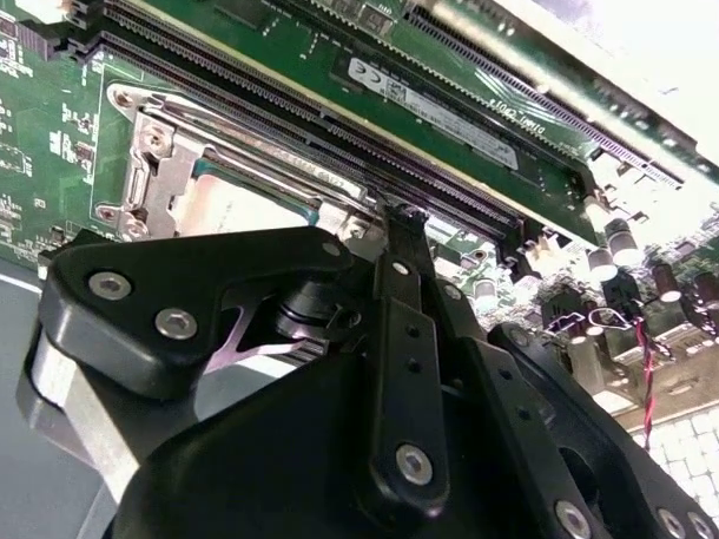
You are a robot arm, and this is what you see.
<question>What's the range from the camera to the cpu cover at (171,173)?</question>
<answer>about 0.148m</answer>
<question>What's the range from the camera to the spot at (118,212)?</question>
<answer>about 0.174m</answer>
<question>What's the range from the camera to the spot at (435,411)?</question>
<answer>about 0.075m</answer>
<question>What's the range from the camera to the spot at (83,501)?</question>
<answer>about 0.178m</answer>
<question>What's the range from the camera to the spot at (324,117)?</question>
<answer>about 0.129m</answer>
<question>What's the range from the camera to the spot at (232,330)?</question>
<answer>about 0.098m</answer>
